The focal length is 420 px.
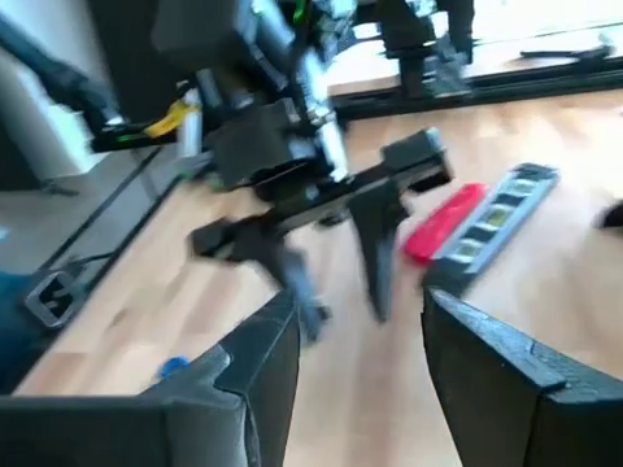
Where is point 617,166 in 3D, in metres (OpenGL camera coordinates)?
(0.340, 0.074, -0.454)

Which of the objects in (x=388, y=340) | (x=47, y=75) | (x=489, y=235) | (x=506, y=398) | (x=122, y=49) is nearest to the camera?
(x=506, y=398)

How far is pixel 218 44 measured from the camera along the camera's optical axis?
22.4 cm

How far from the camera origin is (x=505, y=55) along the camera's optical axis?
2.546ft

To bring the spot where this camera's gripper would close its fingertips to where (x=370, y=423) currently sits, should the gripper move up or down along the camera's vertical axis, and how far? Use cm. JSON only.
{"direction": "down", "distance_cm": 11.5}

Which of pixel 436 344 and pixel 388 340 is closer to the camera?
pixel 436 344

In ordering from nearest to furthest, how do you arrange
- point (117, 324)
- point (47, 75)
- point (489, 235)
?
point (489, 235), point (117, 324), point (47, 75)

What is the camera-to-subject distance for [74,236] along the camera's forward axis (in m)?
2.22

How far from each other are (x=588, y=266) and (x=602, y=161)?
18.1 cm

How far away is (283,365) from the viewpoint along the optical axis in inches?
3.23

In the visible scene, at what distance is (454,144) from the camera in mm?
568

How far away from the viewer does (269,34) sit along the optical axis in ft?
0.80

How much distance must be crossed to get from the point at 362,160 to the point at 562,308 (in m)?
0.33

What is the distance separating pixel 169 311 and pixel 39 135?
2.75m

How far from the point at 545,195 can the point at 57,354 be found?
0.53 m

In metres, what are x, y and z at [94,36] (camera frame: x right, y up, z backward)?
(-1.324, 1.199, -2.592)

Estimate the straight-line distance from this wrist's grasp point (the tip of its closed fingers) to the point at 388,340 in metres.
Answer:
0.25

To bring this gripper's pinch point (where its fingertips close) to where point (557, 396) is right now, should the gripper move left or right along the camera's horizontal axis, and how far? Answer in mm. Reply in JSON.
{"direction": "right", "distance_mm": 19}

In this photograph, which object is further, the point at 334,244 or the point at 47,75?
the point at 47,75

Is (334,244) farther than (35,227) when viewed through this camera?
No

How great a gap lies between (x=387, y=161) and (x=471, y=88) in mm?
517

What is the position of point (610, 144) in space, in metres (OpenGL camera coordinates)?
(0.358, 0.107, -0.489)

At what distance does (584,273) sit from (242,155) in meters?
0.31

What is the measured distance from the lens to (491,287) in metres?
0.36

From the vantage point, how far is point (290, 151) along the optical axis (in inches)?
8.65

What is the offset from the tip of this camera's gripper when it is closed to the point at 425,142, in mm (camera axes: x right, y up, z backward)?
(49, 70, -124)

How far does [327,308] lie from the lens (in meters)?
0.39
